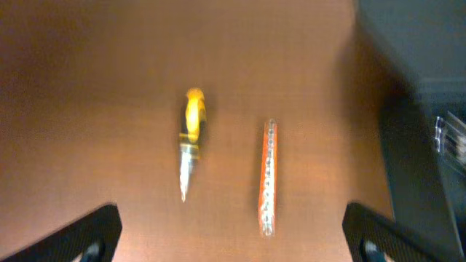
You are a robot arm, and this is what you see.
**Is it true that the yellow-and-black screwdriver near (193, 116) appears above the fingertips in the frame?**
yes

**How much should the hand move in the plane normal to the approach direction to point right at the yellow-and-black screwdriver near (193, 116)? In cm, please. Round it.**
5 centimetres left; 5 centimetres down

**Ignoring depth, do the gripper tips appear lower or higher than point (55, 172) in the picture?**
lower

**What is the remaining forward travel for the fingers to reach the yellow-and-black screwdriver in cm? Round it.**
21 centimetres

